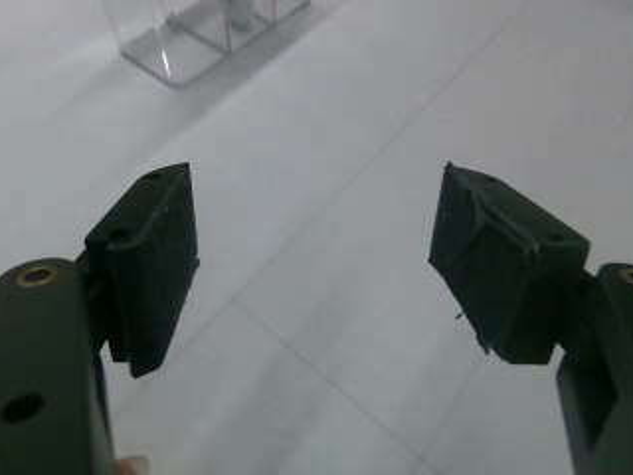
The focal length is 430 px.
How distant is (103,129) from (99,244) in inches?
7.12

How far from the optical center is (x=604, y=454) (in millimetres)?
63

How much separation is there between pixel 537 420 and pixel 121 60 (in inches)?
11.28

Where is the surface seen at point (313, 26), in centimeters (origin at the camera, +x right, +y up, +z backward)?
(-0.2, 14.1, -28.6)

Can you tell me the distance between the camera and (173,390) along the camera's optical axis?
6.28 inches

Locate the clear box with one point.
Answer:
[194,34]

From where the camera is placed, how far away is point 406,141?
23.5 centimetres

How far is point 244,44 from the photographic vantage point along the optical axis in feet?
0.895

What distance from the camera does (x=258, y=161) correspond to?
0.730ft

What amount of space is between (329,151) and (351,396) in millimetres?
125

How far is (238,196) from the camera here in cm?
21.0

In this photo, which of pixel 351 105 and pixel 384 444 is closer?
pixel 384 444

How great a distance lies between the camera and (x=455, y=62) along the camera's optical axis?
0.895 ft

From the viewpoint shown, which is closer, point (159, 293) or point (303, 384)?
point (159, 293)

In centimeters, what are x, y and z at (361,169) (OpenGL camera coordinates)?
(2.2, 3.5, -22.4)

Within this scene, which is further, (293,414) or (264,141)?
(264,141)

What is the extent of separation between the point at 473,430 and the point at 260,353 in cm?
8.4

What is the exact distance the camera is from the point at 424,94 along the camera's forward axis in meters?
0.255
